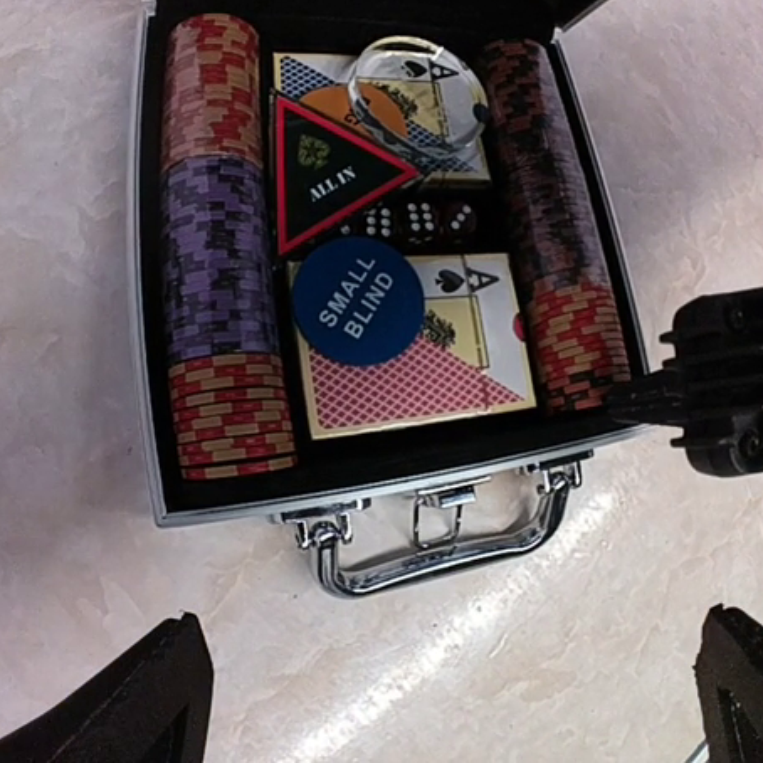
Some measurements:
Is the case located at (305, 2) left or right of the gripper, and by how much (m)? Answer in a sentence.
I need to move sideways to line up with the case located at (305, 2), and the move is 0.059 meters left.
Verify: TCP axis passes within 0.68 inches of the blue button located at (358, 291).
No.
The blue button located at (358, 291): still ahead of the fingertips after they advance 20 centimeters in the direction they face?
No.
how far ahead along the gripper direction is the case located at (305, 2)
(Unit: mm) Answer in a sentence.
Along where the gripper points, the separation between its tips and the case located at (305, 2) is 199 millimeters.
